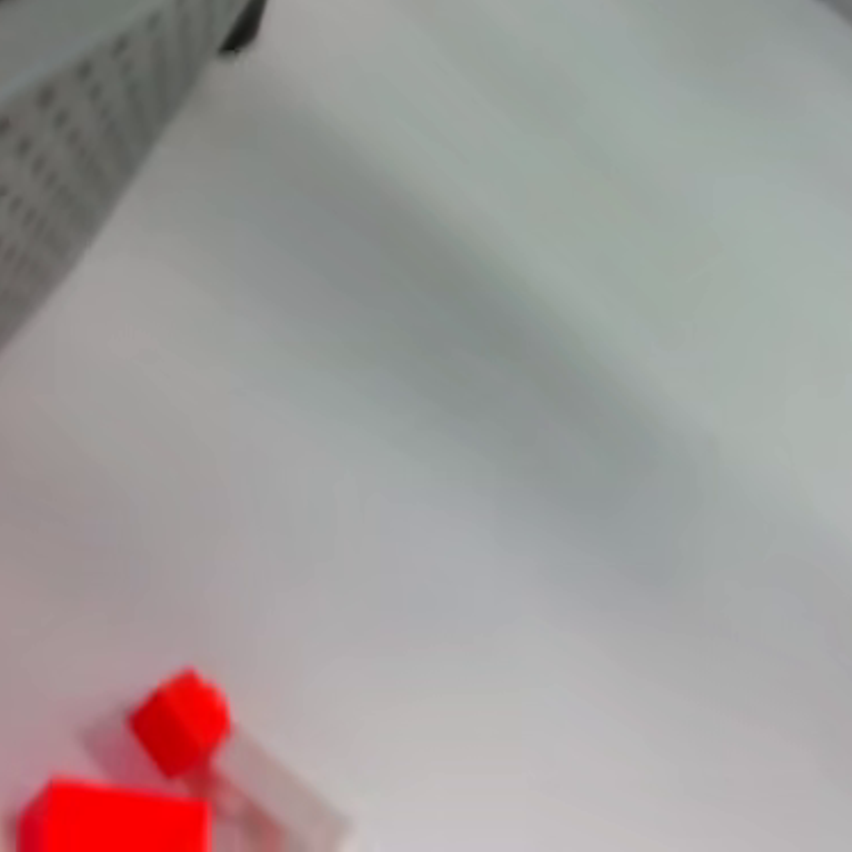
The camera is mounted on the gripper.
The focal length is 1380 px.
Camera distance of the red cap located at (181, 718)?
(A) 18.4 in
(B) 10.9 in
(B)
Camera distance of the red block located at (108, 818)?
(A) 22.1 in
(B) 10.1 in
(B)
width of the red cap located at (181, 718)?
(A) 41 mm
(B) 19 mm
(B)
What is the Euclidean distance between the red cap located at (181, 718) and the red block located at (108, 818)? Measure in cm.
2.5 cm
